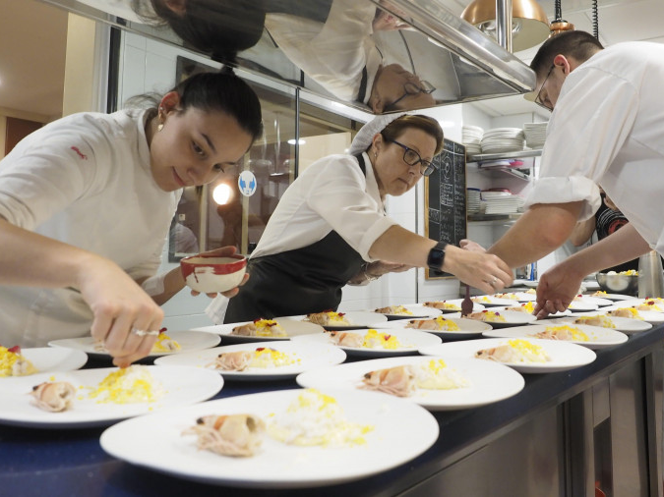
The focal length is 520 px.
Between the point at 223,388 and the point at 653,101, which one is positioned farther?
the point at 653,101

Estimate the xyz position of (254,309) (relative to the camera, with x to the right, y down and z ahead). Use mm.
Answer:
(-342, 273, 2322)

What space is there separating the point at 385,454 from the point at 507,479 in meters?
0.57

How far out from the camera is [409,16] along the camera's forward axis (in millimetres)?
1344

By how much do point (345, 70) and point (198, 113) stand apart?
20.4 inches

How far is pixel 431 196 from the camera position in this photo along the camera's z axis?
210 inches

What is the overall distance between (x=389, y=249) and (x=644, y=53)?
3.28 ft

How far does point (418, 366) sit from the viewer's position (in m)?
0.97

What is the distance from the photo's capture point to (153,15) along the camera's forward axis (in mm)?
1332

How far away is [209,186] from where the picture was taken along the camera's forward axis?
3466 millimetres

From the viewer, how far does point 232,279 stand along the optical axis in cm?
140

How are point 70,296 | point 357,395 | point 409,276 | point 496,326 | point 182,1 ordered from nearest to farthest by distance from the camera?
1. point 357,395
2. point 182,1
3. point 70,296
4. point 496,326
5. point 409,276

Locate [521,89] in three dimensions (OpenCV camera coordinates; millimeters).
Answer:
(744, -622, 1988)

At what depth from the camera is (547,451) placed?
3.93 feet

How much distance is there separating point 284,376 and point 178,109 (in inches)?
36.2

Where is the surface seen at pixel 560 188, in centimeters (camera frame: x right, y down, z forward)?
(65, -17, 143)

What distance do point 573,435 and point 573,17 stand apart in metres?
3.87

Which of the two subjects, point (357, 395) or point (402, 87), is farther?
point (402, 87)

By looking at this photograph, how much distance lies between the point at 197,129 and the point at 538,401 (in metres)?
1.13

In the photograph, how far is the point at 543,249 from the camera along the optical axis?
1543 mm

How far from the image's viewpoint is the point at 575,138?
1.42m

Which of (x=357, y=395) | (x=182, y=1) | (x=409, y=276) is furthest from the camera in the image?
(x=409, y=276)

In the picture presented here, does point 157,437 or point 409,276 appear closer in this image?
point 157,437
